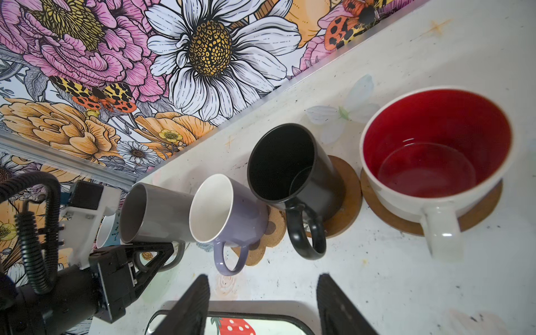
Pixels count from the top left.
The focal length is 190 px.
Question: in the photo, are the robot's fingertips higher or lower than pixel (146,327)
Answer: Higher.

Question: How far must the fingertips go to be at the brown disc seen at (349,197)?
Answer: ~17.4 cm.

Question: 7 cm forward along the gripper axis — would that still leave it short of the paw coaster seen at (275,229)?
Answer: Yes.

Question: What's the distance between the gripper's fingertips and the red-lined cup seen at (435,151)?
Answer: ~20.5 cm.

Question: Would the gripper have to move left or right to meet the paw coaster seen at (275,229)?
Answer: Right.

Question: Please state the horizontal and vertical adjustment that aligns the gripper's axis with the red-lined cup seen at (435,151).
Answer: 17.0 cm right, then 2.7 cm up.

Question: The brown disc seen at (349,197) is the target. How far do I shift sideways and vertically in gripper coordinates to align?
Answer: 10.8 cm right, then 3.6 cm down.

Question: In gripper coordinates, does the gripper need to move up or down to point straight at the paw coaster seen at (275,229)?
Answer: Down.

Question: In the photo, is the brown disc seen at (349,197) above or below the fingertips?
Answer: Above.

